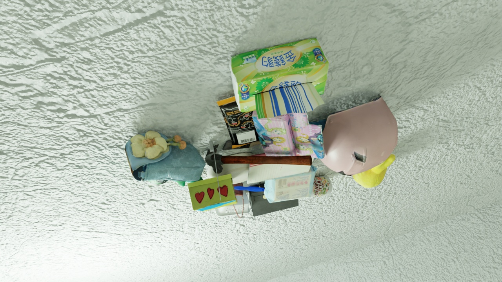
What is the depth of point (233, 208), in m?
1.25
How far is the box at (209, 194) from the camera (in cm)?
102.2
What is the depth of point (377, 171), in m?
1.26
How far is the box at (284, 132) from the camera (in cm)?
89.9
